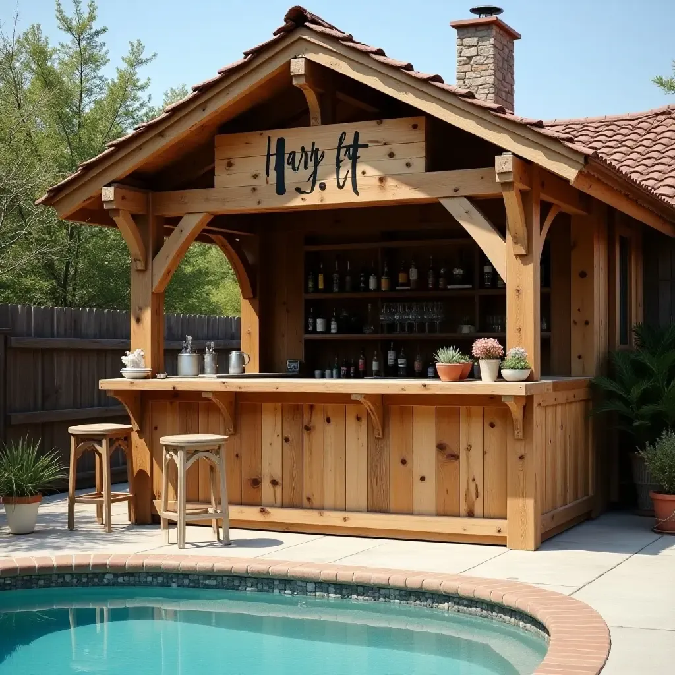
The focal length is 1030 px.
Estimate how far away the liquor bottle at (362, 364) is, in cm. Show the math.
Edges: (361, 350), (362, 378)
True size ~ 28.1 cm
Size in the image = sqrt((362 - 361)**2 + (378 - 350)**2) = 28 px
Depth = focal length * true size / size in the image = 1030 * 28.1 / 28 = 1033.7 cm
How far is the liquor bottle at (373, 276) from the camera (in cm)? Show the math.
Edges: (373, 264), (373, 291)
True size ~ 27.0 cm
Size in the image = 291 - 264 = 27 px
Depth = focal length * true size / size in the image = 1030 * 27.0 / 27 = 1030.0 cm
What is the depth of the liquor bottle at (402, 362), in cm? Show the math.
Edges: (402, 347), (402, 377)
True size ~ 29.9 cm
Size in the image = 377 - 347 = 30 px
Depth = focal length * true size / size in the image = 1030 * 29.9 / 30 = 1026.6 cm
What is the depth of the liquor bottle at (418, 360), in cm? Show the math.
Edges: (417, 347), (417, 377)
True size ~ 30.3 cm
Size in the image = 377 - 347 = 30 px
Depth = focal length * true size / size in the image = 1030 * 30.3 / 30 = 1040.3 cm
